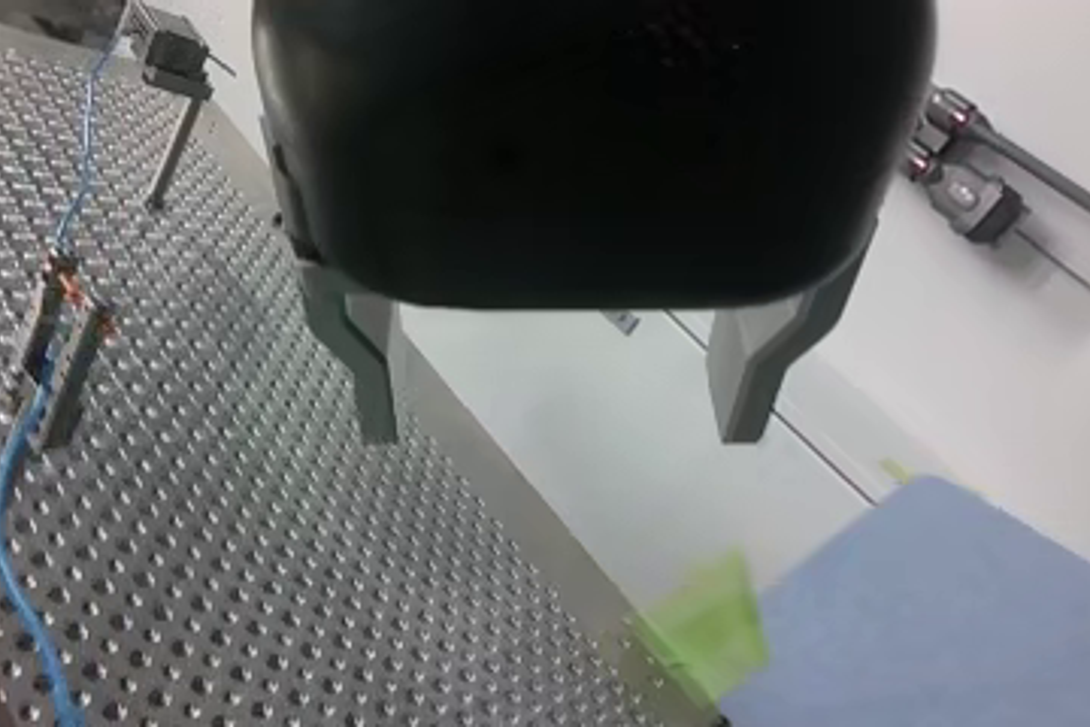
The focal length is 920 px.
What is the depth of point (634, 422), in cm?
112.1
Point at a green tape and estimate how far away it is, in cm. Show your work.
Pixel: (697, 631)
Edge pixels: (666, 667), (755, 599)
Size in the image = sqrt((755 - 666)^2 + (667 - 599)^2) = 112 px
Actual size ≈ 7.3 cm
Depth = focal length * actual size / size in the image = 920 * 7.3 / 112 = 60.0 cm
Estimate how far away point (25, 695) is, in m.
0.36
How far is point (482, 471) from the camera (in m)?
0.66
